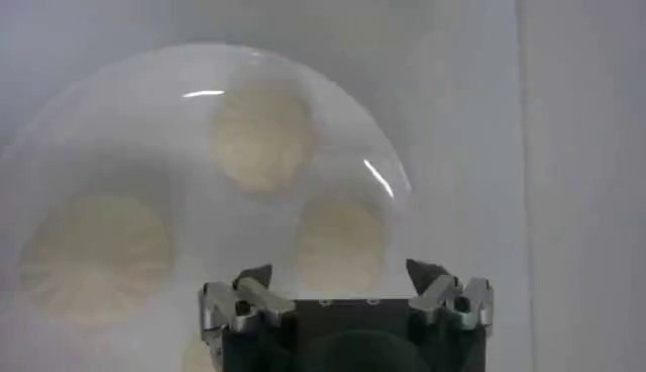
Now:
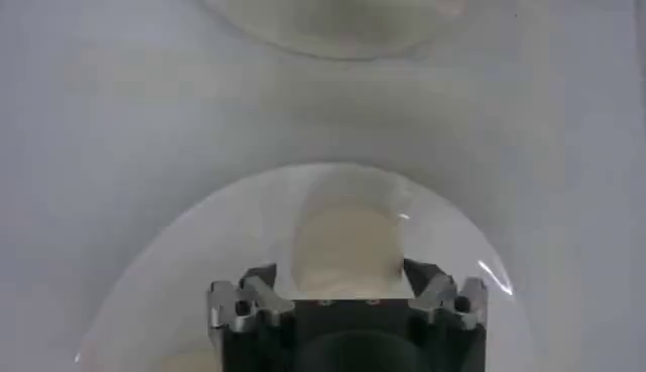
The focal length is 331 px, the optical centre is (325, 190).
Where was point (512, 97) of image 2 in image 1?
[402, 39]
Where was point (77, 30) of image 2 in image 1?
out of view
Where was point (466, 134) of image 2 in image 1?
[364, 61]
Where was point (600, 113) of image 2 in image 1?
[470, 65]
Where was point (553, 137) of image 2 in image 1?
[433, 76]
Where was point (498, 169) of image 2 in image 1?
[388, 92]
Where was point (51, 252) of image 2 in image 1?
out of view
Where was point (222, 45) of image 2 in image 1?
out of view
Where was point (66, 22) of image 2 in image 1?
out of view
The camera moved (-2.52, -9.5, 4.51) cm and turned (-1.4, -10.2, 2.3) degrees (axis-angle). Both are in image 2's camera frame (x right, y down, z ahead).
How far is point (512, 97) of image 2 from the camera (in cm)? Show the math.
Same point in image 1: (402, 39)
Lens distortion: small
Without the rotation = (402, 39) rotated by (1.4, 10.2, -2.3) degrees = (462, 15)
Disparity in y = 15 - 97 = -82 px
Pixels from centre = 15 - 190 = -175 px
Depth = (focal length * move down - pixels from centre * move ahead) / disparity = (331 * (-9.5) - (-175) * 4.51) / (-82) = (-3144.5 - (-789.25)) / (-82) = -2355.25 / (-82) = 28.7 cm
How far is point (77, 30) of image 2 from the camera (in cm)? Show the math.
Same point in image 1: out of view, so can't triangulate
Estimated depth: about 21.5 cm
